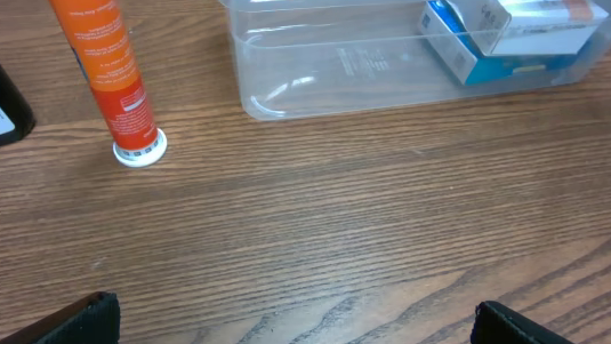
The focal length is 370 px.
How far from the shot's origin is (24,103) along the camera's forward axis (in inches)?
9.46

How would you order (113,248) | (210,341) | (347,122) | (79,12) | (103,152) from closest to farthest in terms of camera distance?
(79,12)
(210,341)
(113,248)
(103,152)
(347,122)

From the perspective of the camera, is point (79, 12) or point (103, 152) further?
point (103, 152)

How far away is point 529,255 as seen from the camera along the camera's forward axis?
0.22m

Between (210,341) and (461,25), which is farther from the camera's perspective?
(461,25)

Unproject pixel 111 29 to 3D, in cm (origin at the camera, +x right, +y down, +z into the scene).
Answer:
(-9.1, -6.7, 17.2)

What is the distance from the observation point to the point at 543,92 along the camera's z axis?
1.040ft

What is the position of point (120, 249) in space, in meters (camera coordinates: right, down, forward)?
(-0.105, 0.044, 0.205)

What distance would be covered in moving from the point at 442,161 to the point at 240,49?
155mm

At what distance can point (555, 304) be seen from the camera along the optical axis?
0.21 metres

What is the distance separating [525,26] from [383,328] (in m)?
0.22

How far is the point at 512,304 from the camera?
0.20 meters

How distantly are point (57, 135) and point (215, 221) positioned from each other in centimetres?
13.2

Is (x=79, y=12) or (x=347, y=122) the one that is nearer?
(x=79, y=12)

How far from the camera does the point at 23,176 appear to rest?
22.8 cm

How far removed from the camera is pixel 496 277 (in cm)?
21.3

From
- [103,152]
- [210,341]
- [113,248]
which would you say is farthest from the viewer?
[103,152]

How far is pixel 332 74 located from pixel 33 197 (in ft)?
0.67

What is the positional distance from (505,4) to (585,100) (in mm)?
128

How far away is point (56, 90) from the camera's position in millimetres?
275

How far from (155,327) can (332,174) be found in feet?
0.45

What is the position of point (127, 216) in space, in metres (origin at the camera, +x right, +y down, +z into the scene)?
(-0.107, 0.027, 0.217)

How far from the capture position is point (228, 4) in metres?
0.19
